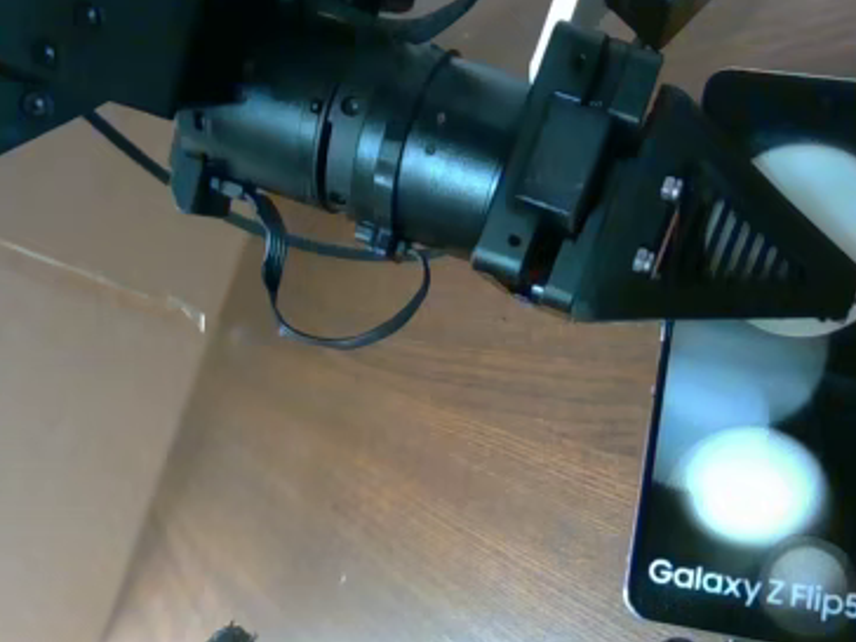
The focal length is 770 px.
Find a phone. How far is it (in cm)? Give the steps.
Pixel: (767, 485)
Edge pixels: (749, 638), (829, 77)
Apparent size = sqrt((829 - 749)^2 + (638 - 77)^2) = 567 px
Actual size ≈ 16.1 cm
Distance from the camera = focal length * actual size / apparent size = 770 * 16.1 / 567 = 21.9 cm
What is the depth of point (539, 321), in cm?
39.3
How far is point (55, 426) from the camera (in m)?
0.80
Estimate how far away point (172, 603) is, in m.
0.70
